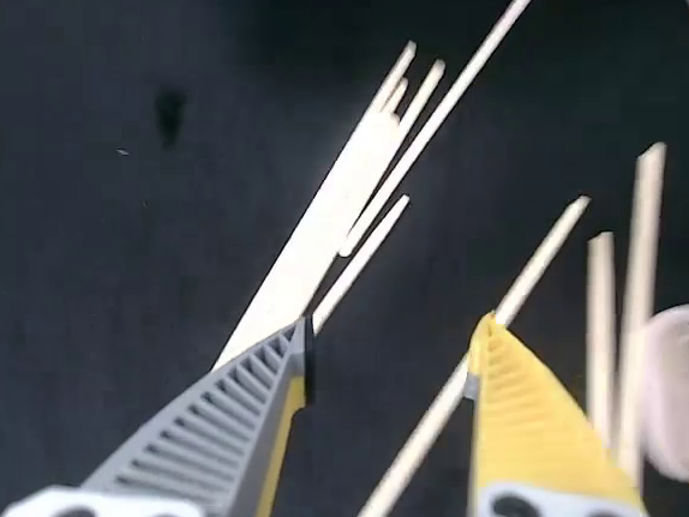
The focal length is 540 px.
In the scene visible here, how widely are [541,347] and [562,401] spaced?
0.494ft

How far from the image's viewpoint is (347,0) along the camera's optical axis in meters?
0.268

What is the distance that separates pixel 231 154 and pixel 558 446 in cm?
21.8

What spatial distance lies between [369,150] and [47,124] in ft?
0.555

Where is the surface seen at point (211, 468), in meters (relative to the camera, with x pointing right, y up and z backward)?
(-0.021, -0.033, -0.085)

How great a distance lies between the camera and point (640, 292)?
24.0cm

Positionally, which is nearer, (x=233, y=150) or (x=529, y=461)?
(x=529, y=461)

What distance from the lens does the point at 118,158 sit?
0.910ft

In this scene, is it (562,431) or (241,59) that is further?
(241,59)

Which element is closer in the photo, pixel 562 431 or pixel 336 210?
pixel 562 431

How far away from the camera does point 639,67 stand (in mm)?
248

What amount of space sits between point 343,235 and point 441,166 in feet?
0.184

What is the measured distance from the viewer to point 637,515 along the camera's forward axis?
0.074 meters

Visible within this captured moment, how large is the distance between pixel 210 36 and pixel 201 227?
9.8cm

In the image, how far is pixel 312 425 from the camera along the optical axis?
0.838ft

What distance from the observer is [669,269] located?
0.240 metres

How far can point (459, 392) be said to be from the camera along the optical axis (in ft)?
0.811

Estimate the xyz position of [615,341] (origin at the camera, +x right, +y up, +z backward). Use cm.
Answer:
(11.8, -3.6, -24.0)

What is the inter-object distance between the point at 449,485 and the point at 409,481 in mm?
17

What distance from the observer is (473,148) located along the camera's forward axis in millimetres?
255

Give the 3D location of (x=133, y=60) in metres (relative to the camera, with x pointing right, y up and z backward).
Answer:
(-0.109, 0.102, -0.280)
